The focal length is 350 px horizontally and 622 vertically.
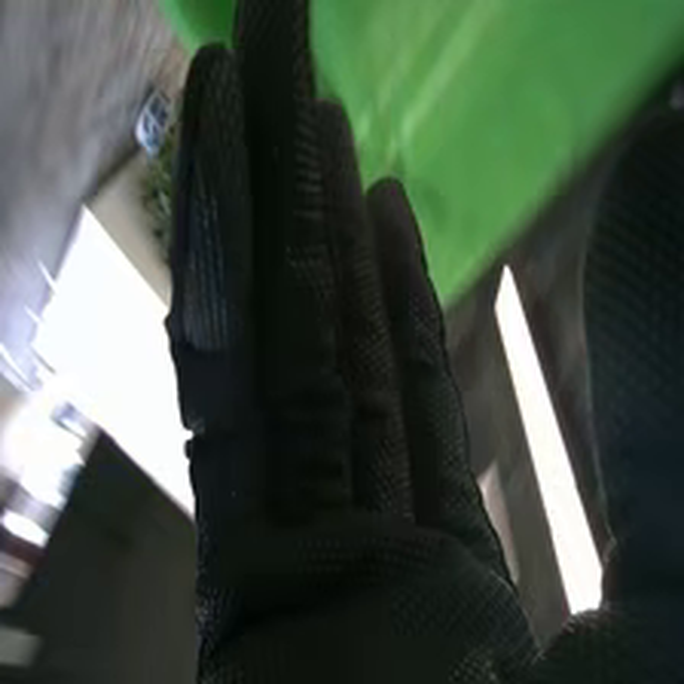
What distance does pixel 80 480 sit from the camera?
677 millimetres

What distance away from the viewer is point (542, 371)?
5.028 feet

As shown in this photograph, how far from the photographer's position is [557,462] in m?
1.392

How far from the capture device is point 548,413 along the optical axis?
145.9cm

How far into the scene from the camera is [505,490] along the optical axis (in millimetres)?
1568
